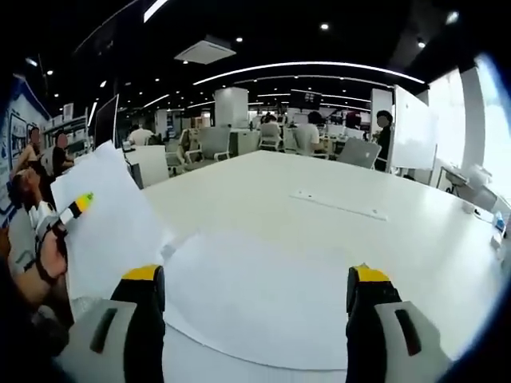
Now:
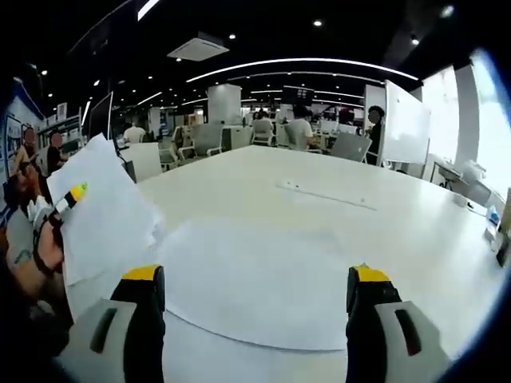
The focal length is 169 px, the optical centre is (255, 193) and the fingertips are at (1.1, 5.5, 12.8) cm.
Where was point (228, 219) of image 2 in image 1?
[239, 231]
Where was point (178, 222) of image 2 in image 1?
[185, 232]
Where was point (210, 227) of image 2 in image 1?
[220, 240]
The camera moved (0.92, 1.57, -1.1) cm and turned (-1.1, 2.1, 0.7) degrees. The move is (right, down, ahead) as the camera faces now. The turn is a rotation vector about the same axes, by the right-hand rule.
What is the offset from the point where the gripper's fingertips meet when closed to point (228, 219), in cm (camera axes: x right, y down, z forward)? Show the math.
Match in image 1: (239, 231)
Lens distortion: small
With the camera's turn undone = (239, 231) rotated by (1.1, -2.1, -0.7) degrees = (233, 228)
Shift in y = 228 - 219 = 9 px, too small to triangulate
Depth by eye ≈ 33.8 cm
Right of the camera = (x - centre x) × depth / focal length = (228 - 255) × 33.8 / 169 = -5.4 cm
Down from the camera = (y - centre y) × depth / focal length = (219 - 193) × 33.8 / 169 = 5.2 cm
Offset = (right, down, depth) - fingertips = (-5.4, 5.2, 33.8) - (1.1, 5.5, 12.8) = (-6.5, -0.3, 21.0) cm
Between the fingers? no
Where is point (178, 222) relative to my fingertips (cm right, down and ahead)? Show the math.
Match in image 1: (185, 232)
Lens distortion: small
With the camera's turn undone = (185, 232) rotated by (1.1, -2.1, -0.7) degrees = (178, 230)
Shift in y = 230 - 222 = 8 px, too small to triangulate
Depth by eye ≈ 31.9 cm
Right of the camera ≈ -16.0 cm
Down from the camera ≈ 5.9 cm
Offset = (right, down, depth) - fingertips = (-16.0, 5.9, 31.9) - (1.1, 5.5, 12.8) = (-17.1, 0.4, 19.1) cm
Between the fingers? no
